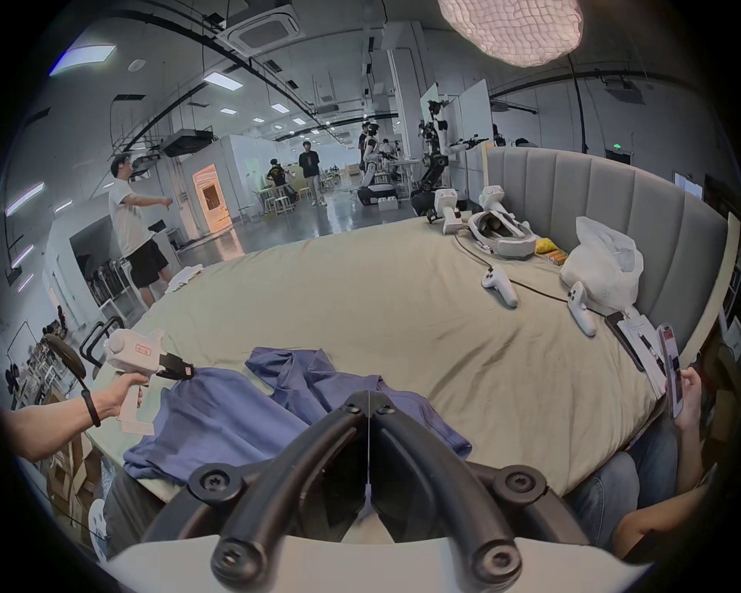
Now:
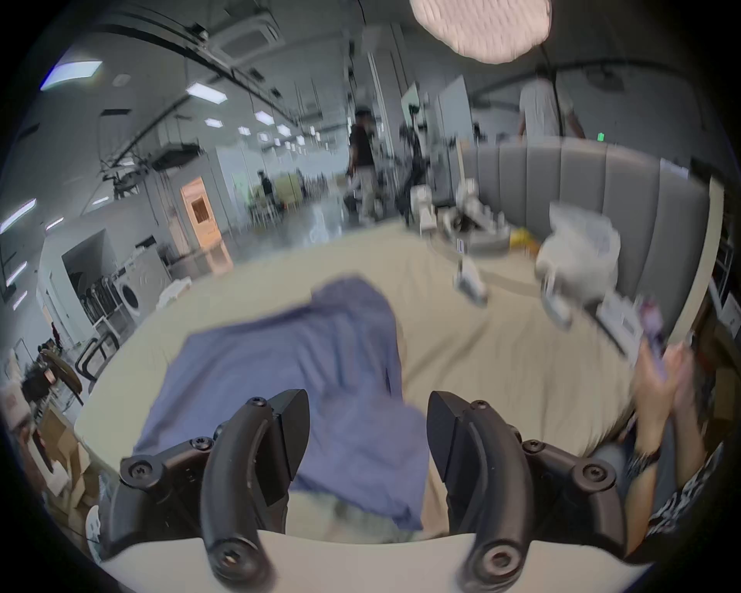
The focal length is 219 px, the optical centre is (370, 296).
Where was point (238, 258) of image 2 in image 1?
[248, 245]
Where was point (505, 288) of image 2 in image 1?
[532, 294]
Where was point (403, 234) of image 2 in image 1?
[425, 232]
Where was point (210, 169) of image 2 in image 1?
[223, 156]
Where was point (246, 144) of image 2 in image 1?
[260, 133]
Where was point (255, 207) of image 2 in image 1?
[267, 195]
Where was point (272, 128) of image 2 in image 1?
[287, 118]
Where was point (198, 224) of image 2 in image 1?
[209, 210]
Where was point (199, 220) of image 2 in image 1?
[210, 206]
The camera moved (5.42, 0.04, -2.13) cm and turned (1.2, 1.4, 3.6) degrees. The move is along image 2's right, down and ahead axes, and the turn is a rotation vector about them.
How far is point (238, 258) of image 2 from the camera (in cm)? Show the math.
Same point in image 1: (248, 245)
Lens distortion: too large to triangulate
Depth by eye ≈ 343.2 cm
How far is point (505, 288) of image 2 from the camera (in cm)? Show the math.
Same point in image 1: (532, 294)
Lens distortion: too large to triangulate
Depth by eye ≈ 47.6 cm
